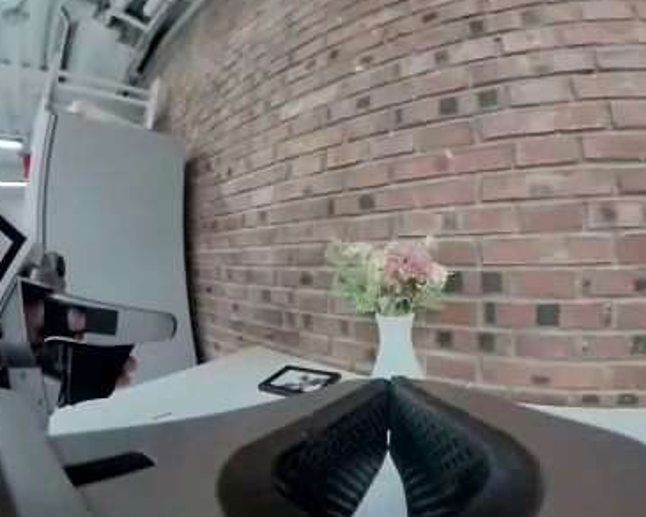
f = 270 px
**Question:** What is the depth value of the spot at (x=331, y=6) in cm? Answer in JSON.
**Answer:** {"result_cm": 63.3}

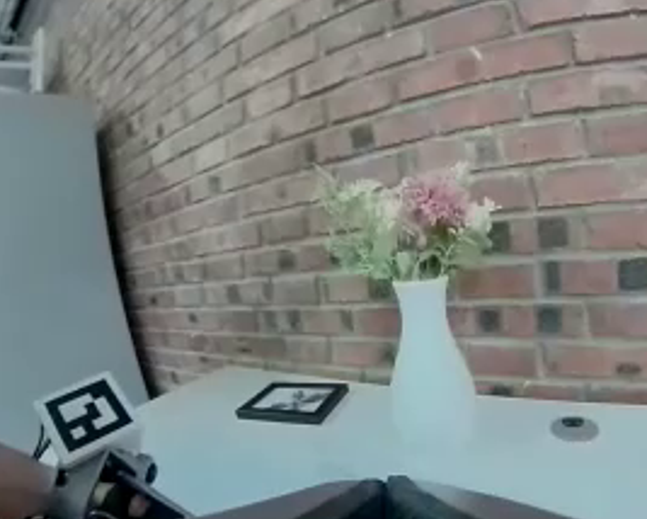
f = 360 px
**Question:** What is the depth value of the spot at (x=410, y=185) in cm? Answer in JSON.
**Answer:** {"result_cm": 35.7}

